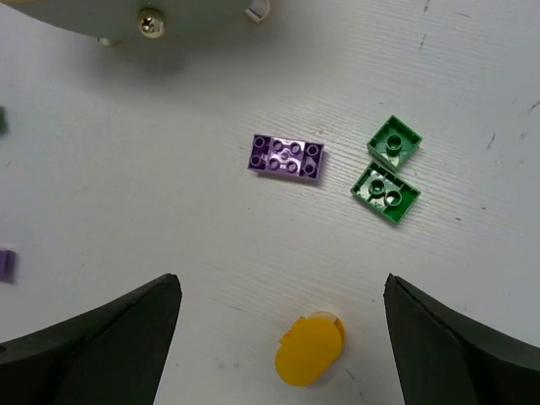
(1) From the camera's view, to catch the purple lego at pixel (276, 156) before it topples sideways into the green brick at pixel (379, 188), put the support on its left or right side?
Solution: right
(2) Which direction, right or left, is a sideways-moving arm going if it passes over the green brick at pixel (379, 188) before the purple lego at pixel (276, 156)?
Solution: left
